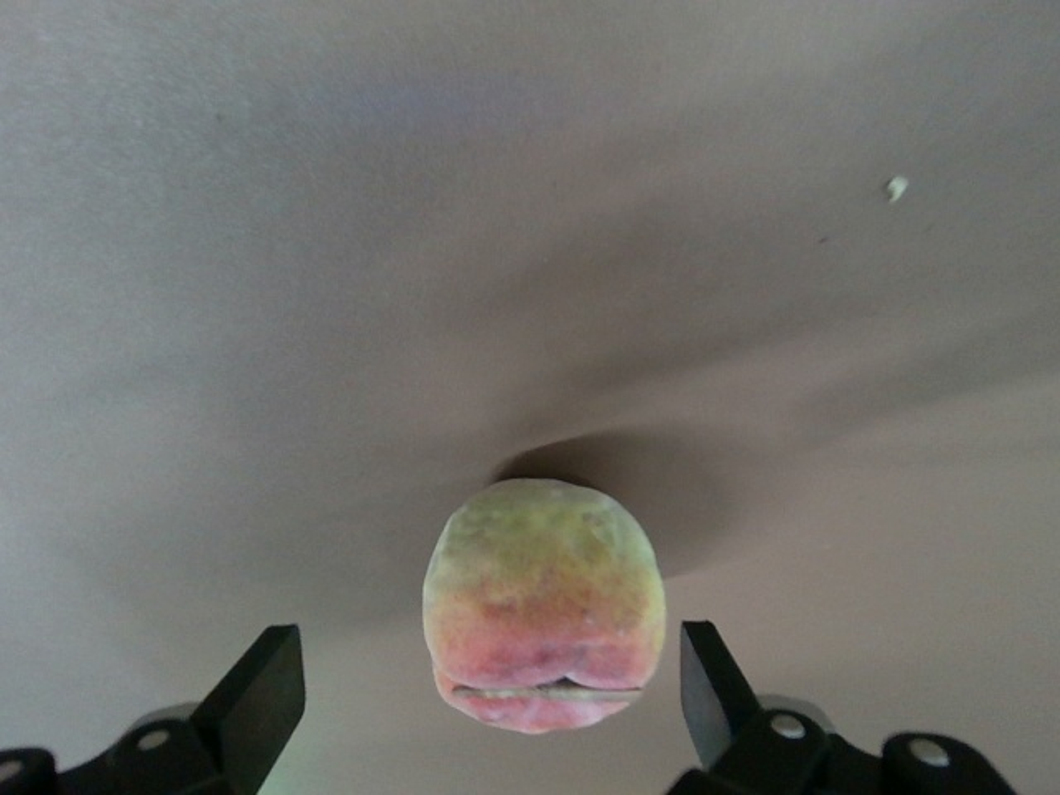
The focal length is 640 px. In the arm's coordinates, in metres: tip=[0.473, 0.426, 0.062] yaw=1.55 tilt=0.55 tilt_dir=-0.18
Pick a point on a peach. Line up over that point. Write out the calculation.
Peach: at (544, 607)
Going straight down, the gripper lands at: (503, 552)
Error right in the image ~ 0.012 m
Error up in the image ~ -0.009 m
Image right, in the arm's axes = (cos(yaw), sin(yaw)) = (cos(1.55), sin(1.55)) = (0.021, 1.000)
Image up, in the arm's axes = (-sin(yaw), cos(yaw)) = (-1.000, 0.021)
Move = error right * image right + error up * image up = 0.012 * (0.021, 1.000) + (-0.009) * (-1.000, 0.021) = (0.009, 0.012) m
New position = tip + move = (0.473, 0.426) + (0.009, 0.012) = (0.482, 0.438) m
Distance to move = sqrt(0.009**2 + 0.012**2) = 0.015 m
Lined up before moving (within 0.02 m)? 0.015 < 0.02, so yes
